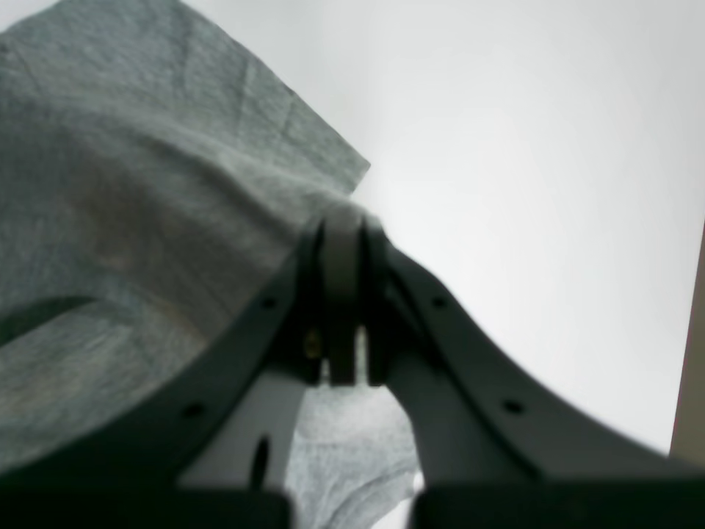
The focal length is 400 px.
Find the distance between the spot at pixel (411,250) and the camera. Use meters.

0.278 metres

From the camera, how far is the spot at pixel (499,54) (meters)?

0.300 metres

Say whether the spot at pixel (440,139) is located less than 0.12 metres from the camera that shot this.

no

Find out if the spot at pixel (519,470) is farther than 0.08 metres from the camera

no

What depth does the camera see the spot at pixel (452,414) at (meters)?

0.067 metres

